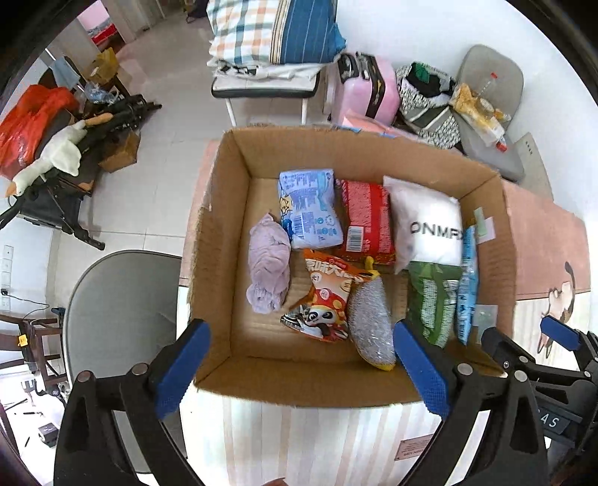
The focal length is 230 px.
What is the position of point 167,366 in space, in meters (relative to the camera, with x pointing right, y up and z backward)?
(-0.052, -0.044, -0.072)

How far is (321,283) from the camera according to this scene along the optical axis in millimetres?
233

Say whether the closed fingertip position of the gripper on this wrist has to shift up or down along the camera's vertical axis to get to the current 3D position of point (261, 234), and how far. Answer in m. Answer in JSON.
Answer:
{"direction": "up", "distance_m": 0.056}

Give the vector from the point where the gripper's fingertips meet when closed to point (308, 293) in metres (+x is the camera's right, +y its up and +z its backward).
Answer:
(0.010, -0.011, -0.134)

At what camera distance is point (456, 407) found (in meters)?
0.048

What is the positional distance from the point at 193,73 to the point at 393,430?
7.282ft

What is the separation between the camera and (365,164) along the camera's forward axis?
248 millimetres

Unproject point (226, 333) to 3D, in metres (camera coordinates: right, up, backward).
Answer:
(-0.086, -0.092, -0.246)

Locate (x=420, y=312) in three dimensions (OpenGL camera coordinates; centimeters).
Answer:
(13.5, -6.6, -22.6)

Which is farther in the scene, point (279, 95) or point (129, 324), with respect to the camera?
point (279, 95)

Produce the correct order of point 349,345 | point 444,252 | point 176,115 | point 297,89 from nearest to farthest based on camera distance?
point 444,252
point 349,345
point 297,89
point 176,115

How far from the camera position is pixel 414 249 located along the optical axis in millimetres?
228

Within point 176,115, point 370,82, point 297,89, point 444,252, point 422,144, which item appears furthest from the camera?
point 176,115

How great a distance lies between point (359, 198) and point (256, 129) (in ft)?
0.468

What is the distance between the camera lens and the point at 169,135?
1138 mm

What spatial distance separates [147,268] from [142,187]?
1.154 m

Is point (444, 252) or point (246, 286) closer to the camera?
point (444, 252)

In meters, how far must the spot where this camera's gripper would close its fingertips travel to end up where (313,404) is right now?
0.088

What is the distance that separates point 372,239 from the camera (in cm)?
25.8

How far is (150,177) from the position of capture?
1091 millimetres

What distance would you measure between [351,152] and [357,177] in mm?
50

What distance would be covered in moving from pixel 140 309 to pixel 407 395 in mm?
336

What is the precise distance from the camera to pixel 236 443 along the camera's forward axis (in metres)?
0.243

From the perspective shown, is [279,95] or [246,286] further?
[279,95]

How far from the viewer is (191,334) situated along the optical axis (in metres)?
0.094

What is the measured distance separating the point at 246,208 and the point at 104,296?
223 mm

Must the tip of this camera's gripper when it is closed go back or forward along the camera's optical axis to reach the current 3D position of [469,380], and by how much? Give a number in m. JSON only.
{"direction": "back", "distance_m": 0.073}
